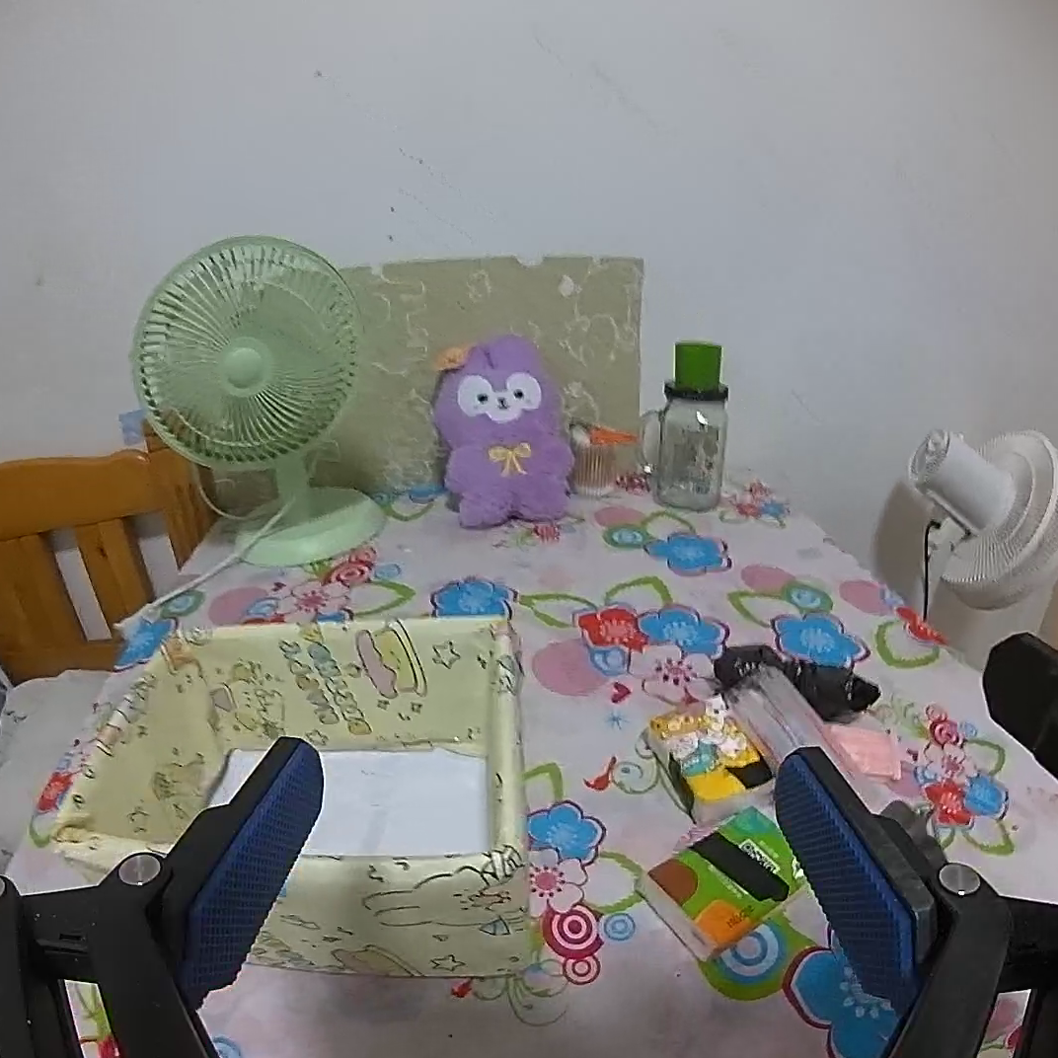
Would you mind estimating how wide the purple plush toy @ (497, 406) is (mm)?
127 millimetres
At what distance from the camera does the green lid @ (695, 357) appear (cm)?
60.8 centimetres
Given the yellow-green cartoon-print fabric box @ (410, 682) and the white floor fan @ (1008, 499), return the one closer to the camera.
The yellow-green cartoon-print fabric box
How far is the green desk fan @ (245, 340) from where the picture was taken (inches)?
17.1 inches
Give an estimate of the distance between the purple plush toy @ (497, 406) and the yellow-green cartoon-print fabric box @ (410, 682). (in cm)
39.1 centimetres
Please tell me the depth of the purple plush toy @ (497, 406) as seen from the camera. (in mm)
634 millimetres
